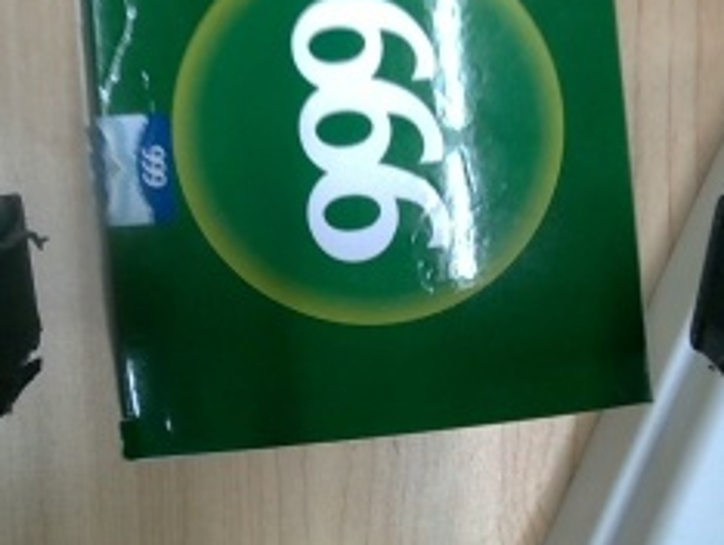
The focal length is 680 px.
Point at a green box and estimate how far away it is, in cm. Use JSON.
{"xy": [357, 91], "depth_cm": 9.3}
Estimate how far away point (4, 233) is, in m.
0.08
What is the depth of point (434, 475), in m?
0.17
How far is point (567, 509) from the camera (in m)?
0.17
